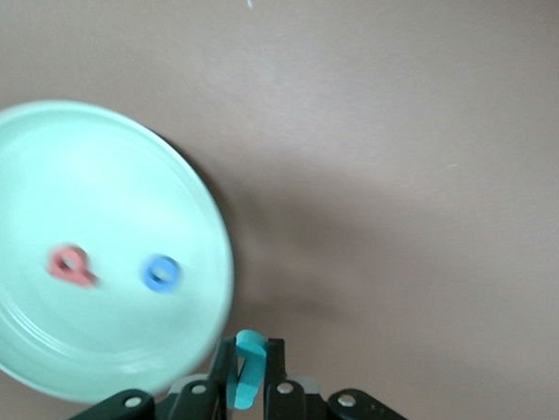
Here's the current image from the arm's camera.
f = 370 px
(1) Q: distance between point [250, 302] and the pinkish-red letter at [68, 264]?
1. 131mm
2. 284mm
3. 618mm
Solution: 1. 131mm
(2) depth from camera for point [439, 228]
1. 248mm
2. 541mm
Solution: 1. 248mm
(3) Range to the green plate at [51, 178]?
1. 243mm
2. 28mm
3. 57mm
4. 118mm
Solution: 1. 243mm
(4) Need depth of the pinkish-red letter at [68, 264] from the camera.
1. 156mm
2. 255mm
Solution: 2. 255mm
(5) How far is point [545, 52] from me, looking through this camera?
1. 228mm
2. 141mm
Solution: 1. 228mm
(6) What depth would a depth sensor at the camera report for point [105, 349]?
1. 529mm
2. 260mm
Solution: 2. 260mm
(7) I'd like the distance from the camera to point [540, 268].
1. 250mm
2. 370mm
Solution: 1. 250mm
